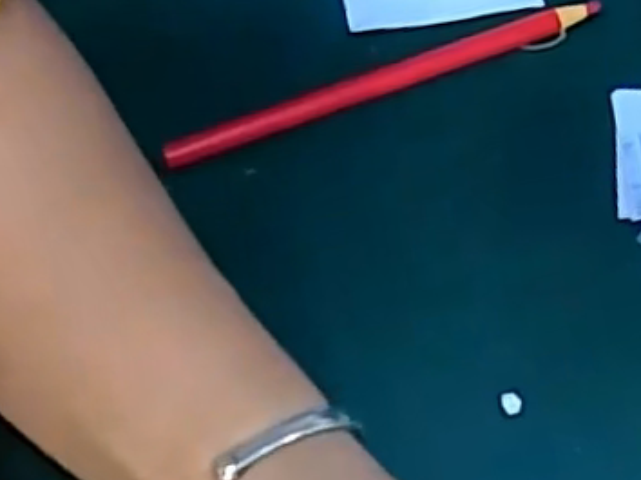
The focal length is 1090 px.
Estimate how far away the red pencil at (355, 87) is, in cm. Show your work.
Edge pixels: (162, 159), (600, 7)
Real span across the line of sight: about 16.7 cm
Span in pixels = sqrt((600 - 162)^2 + (159 - 7)^2) = 464 px
Distance = focal length * real span / span in pixels = 1090 * 16.7 / 464 = 39.2 cm
